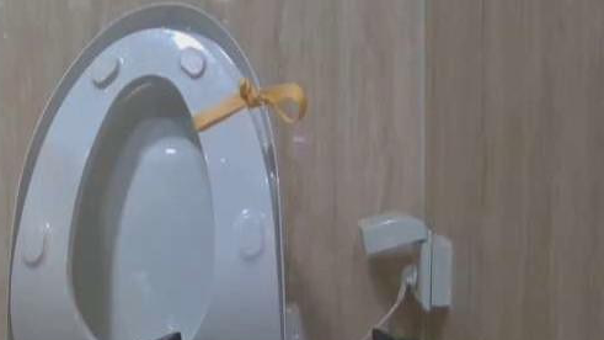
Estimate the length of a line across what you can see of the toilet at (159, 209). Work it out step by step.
Actual span ≈ 37.3 cm
Opposite edges: (15, 218), (278, 202)
Span in pixels = √((278 − 15)² + (218 − 202)²) = 263 px
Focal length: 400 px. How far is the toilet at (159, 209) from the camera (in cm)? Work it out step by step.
Distance = focal length × actual span / span in pixels = 400 × 37.3 / 263 = 56.7 cm
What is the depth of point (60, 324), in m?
0.526
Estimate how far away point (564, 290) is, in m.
0.391
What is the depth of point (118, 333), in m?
0.586
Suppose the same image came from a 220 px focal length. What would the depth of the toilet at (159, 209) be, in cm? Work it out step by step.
Distance = focal length × actual span / span in pixels = 220 × 37.3 / 263 = 31.2 cm
